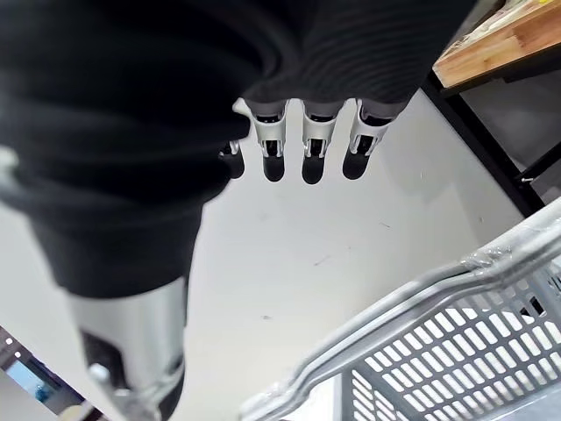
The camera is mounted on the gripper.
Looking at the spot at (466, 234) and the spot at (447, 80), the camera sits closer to the spot at (447, 80).
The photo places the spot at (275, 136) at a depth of 159mm.
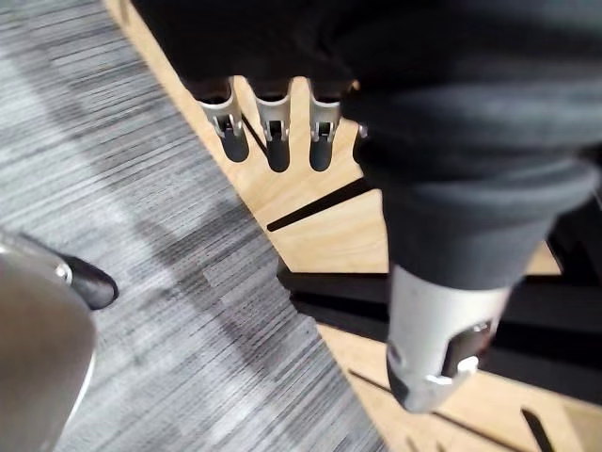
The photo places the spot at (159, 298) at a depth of 572mm.
